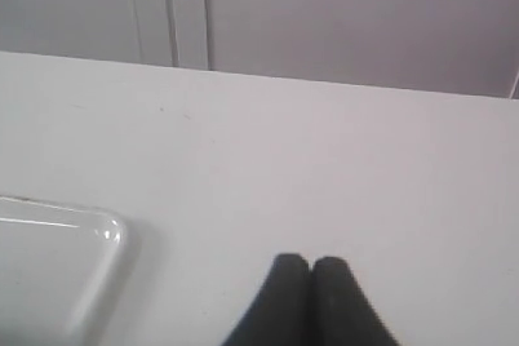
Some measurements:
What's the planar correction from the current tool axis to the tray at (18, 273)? Left 7.8 in and down 6.7 in.
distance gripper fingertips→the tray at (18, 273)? Roughly 15.2 in.
